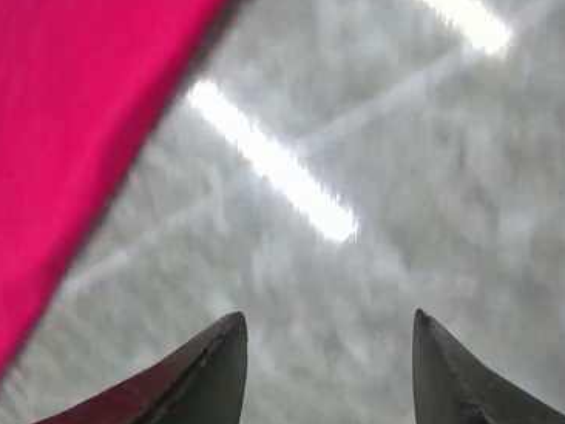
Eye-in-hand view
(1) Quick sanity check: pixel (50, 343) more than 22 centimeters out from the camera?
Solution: Yes.
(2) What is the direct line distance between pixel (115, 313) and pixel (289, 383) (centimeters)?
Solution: 10.1 centimeters.
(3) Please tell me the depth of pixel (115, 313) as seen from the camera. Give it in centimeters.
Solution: 31.6 centimeters.
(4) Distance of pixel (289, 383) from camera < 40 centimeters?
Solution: Yes.
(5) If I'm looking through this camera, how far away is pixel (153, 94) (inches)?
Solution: 11.5 inches.
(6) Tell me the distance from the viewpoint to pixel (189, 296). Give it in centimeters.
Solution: 29.5 centimeters.
